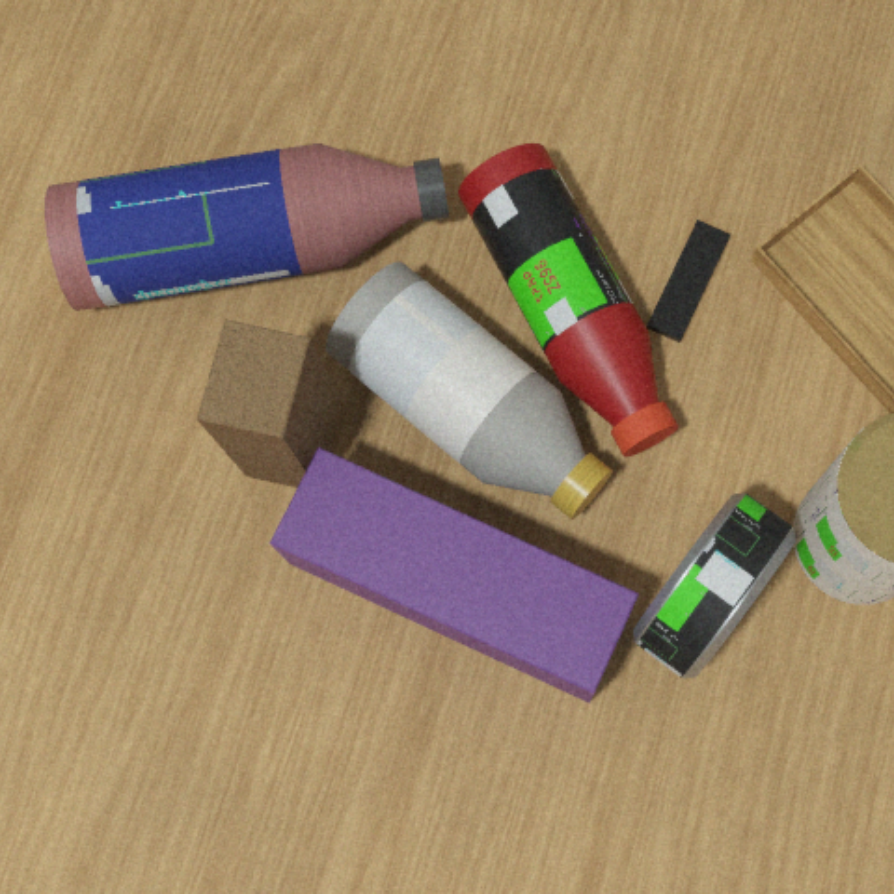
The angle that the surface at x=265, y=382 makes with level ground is 0°.
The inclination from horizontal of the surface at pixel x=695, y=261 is 0°.
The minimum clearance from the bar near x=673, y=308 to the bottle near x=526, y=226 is 0.4 inches.
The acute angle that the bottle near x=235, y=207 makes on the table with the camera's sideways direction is 9°.
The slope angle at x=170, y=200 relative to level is 5°.
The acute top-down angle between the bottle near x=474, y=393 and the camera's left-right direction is 41°.
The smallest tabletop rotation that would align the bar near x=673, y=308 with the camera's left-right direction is 64°.
